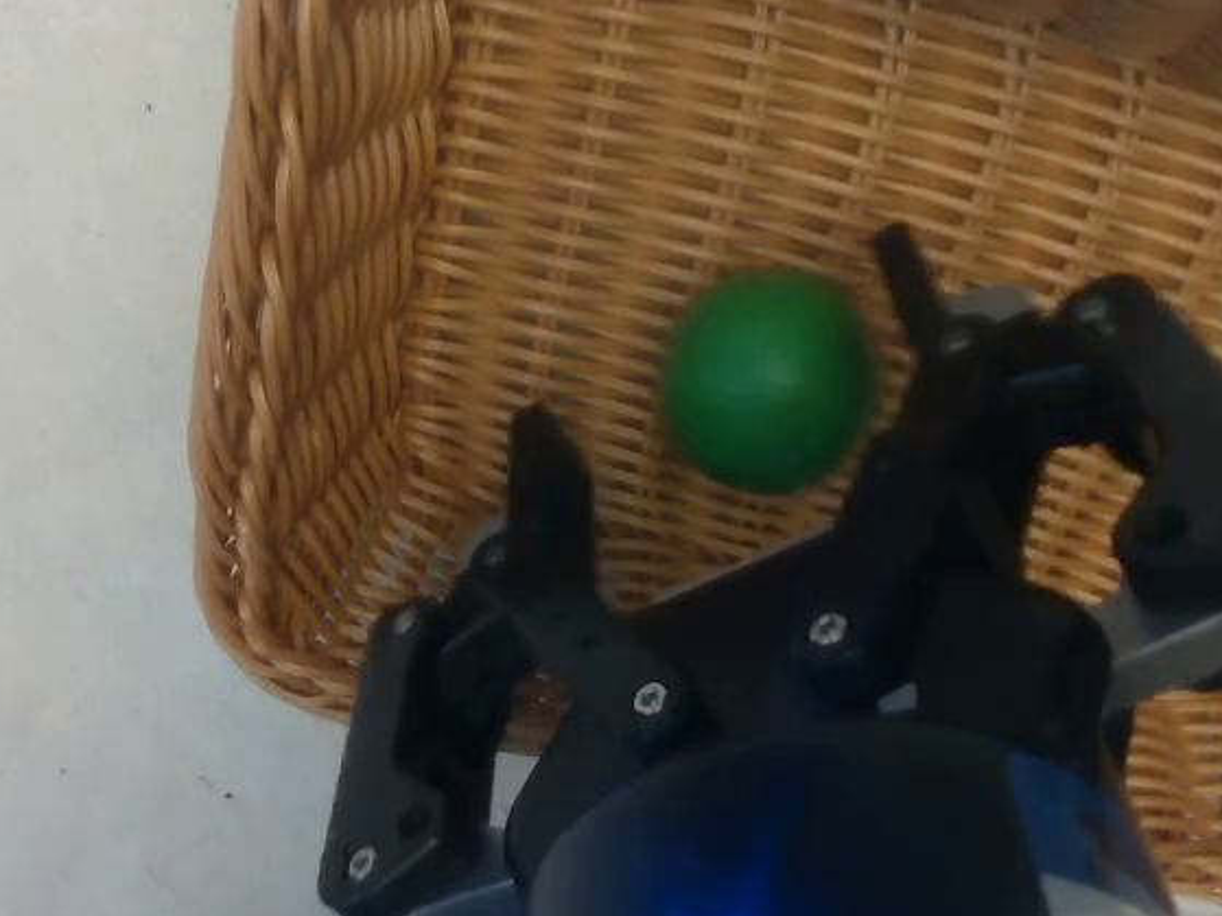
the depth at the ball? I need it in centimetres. 25.7 cm
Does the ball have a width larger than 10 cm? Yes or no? No
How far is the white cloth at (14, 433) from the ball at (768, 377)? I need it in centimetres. 17.7 cm
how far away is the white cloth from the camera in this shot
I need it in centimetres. 31.3 cm
